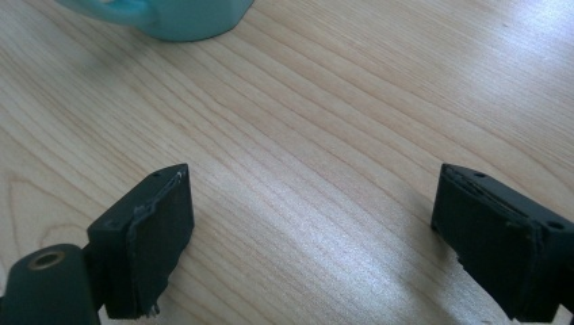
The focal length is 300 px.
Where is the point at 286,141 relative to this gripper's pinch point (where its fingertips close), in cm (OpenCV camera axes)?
(-0.9, -1.5, 0.5)

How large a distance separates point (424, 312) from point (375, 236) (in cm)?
2.6

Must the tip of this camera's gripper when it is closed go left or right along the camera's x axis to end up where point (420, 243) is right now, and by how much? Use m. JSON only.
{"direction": "right", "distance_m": 0.036}

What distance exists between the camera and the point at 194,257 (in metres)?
0.097

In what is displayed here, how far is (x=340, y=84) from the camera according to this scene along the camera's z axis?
0.131m

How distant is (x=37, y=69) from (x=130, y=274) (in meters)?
0.133

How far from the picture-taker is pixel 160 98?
0.129 metres

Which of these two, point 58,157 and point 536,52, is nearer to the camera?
point 58,157

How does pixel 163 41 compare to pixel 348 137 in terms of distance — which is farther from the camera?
pixel 163 41

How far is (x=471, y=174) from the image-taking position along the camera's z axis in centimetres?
7.7

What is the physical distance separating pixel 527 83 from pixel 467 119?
0.038 m

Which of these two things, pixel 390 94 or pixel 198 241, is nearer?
pixel 198 241

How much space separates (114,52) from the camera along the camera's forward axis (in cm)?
14.3

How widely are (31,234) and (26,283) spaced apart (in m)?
0.064

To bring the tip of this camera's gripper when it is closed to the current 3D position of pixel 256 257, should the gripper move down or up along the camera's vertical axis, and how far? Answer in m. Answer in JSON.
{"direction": "down", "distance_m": 0.025}

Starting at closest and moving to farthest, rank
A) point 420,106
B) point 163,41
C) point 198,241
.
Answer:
point 198,241
point 420,106
point 163,41

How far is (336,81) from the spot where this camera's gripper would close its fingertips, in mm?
49

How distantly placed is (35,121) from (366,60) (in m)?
0.148

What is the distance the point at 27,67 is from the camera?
0.455ft

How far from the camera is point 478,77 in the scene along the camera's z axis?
133 mm

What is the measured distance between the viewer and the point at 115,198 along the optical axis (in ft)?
0.350

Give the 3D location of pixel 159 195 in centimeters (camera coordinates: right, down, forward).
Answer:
(-3.1, 0.8, 7.1)

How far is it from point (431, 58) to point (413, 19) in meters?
0.029

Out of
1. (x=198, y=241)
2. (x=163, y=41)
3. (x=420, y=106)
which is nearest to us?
(x=198, y=241)

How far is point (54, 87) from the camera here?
5.22 inches

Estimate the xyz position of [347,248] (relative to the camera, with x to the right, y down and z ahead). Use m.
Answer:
(0.020, 0.029, 0.098)

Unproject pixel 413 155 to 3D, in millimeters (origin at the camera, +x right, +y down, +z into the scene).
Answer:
(49, -3, 114)
